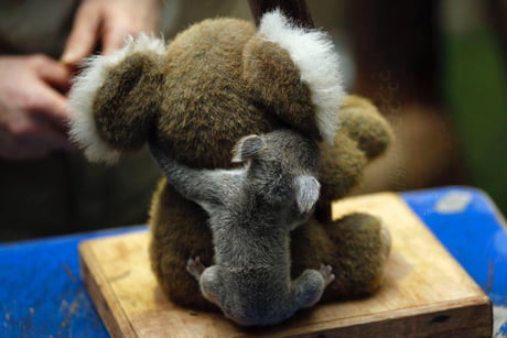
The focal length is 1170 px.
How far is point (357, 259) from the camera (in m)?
1.128
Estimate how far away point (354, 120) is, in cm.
115.3
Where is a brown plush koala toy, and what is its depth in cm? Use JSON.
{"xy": [224, 112], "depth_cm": 103.4}
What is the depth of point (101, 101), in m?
1.041
